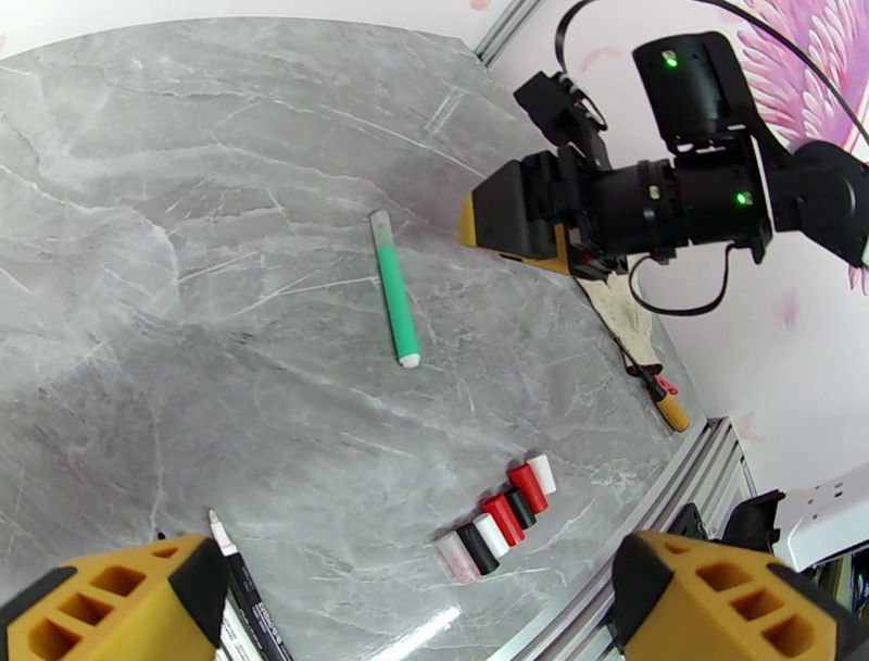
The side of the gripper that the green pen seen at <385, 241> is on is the left.
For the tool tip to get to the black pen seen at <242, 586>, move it 102 mm to the left, 130 mm down and 67 mm forward.
